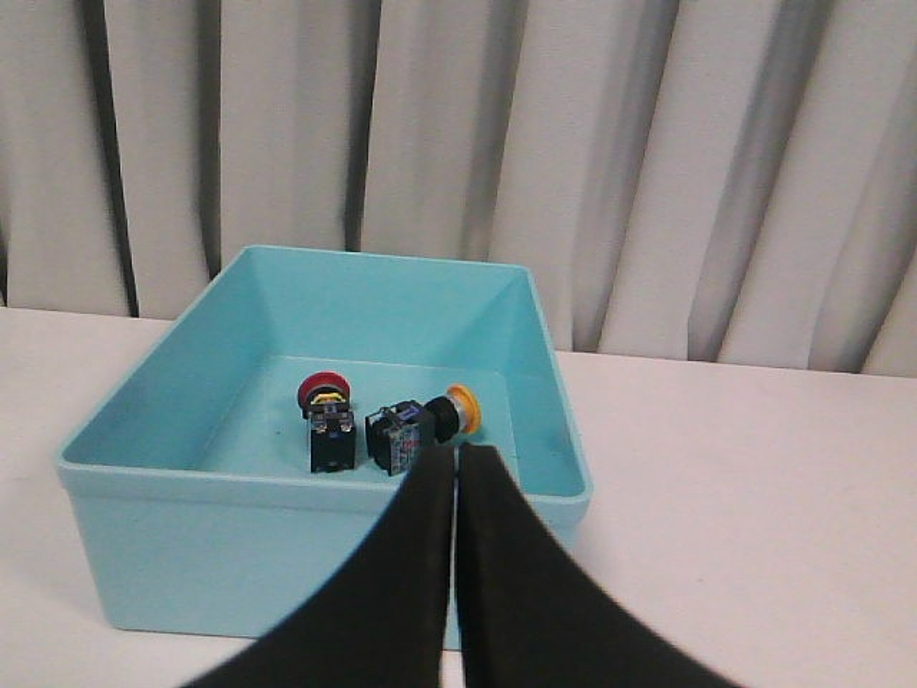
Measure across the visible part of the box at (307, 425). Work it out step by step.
Real size ≈ 27.6 cm
Endpoints: (71, 495), (552, 353)
Size in the image = √((552 - 71)² + (495 - 353)²) = 502 px
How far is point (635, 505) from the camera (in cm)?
47.6
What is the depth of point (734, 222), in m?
0.632
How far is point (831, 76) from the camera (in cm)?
55.9
